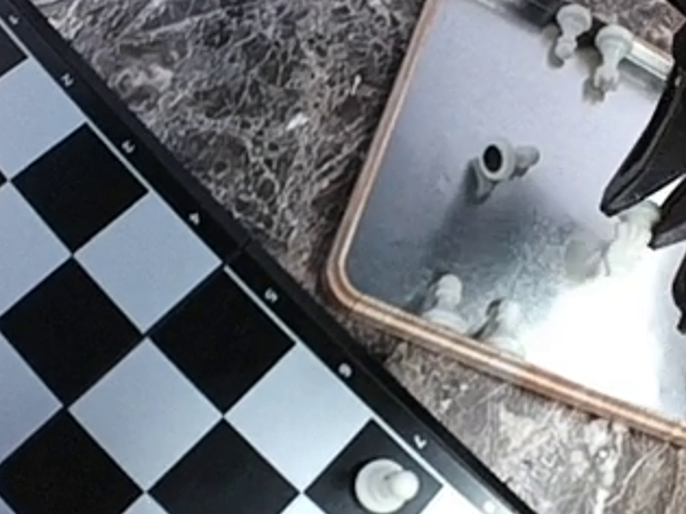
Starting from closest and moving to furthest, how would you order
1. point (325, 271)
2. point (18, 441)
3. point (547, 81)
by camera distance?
point (18, 441)
point (325, 271)
point (547, 81)

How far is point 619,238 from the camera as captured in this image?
0.288 m

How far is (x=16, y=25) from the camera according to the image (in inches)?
8.99

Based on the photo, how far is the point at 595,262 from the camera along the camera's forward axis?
28.1 centimetres

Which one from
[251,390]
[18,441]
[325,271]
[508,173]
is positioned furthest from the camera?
[508,173]

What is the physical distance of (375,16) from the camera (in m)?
0.291

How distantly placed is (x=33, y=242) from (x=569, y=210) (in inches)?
7.75

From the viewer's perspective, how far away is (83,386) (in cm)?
20.2

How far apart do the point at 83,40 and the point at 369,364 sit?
152 millimetres

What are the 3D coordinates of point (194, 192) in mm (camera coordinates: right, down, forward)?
(-47, -20, 232)

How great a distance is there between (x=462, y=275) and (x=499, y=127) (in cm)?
6.6

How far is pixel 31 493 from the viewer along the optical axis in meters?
0.188

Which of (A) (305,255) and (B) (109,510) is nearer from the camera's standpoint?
(B) (109,510)

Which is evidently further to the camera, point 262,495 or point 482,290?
point 482,290

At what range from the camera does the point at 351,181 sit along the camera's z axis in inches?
10.40

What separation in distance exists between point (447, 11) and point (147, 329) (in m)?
0.182

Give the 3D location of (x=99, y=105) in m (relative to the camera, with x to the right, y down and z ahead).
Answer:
(-0.079, -0.048, 0.228)

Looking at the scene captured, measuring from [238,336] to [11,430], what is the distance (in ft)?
0.236

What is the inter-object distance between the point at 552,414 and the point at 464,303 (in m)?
0.052

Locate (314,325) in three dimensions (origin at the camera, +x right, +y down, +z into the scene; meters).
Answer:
(-0.009, 0.021, 0.227)

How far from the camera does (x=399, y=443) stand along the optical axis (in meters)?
0.223

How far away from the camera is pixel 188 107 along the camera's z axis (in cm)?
25.5
